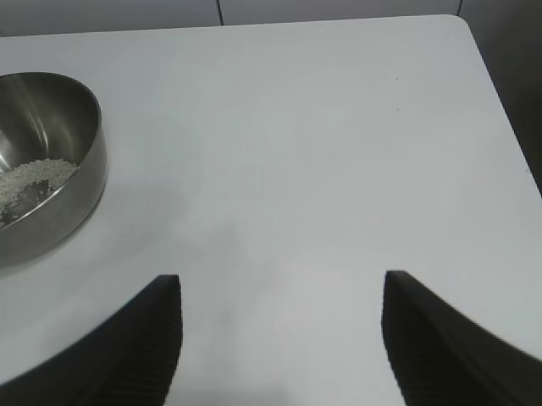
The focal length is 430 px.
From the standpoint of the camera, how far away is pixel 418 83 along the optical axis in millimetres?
520

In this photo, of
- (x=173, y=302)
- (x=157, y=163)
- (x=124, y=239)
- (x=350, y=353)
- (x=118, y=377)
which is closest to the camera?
(x=118, y=377)

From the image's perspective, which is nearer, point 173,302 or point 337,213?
point 173,302

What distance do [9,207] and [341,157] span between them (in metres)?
0.32

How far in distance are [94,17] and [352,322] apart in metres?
0.60

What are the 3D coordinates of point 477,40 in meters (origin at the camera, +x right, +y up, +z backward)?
(0.304, 0.230, -0.656)

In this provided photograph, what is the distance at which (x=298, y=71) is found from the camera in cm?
54.9

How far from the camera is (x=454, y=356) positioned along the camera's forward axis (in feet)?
0.26

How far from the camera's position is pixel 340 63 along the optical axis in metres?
0.56

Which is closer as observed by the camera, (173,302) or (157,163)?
(173,302)

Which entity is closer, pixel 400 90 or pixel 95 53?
pixel 400 90

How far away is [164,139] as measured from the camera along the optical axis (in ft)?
1.55

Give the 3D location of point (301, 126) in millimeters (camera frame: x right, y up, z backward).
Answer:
(30, 74, -476)

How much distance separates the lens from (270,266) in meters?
0.36

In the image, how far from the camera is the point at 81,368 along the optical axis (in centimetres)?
7.5

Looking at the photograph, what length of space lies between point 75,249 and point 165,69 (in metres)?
0.28

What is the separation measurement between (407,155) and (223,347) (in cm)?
25.9

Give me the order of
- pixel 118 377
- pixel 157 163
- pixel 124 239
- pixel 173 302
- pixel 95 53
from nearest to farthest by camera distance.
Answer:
pixel 118 377
pixel 173 302
pixel 124 239
pixel 157 163
pixel 95 53

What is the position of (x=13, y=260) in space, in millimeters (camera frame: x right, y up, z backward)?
(-202, -52, -340)

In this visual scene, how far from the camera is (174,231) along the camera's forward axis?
1.270ft

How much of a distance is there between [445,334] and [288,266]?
0.904 ft

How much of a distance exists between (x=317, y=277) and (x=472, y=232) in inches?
5.57

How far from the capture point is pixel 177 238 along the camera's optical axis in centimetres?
38.1
